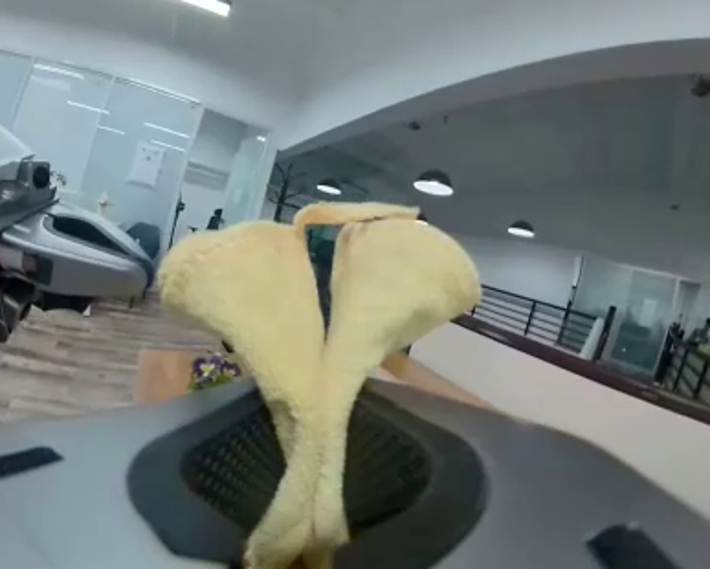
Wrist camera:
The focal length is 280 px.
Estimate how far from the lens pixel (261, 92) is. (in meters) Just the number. 2.524
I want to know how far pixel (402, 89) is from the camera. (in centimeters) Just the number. 142.5
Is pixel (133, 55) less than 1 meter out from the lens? No.
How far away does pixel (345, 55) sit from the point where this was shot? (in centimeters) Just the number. 197.8
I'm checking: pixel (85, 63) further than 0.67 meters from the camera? Yes.
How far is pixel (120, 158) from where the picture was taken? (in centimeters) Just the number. 208.7
